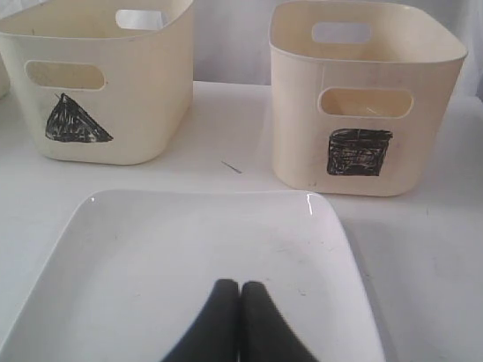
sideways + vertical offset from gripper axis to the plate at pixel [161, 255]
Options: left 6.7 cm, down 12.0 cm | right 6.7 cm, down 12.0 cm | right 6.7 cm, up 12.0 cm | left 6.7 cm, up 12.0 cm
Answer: left 6.7 cm, down 12.0 cm
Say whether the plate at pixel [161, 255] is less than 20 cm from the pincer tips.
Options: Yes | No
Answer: No
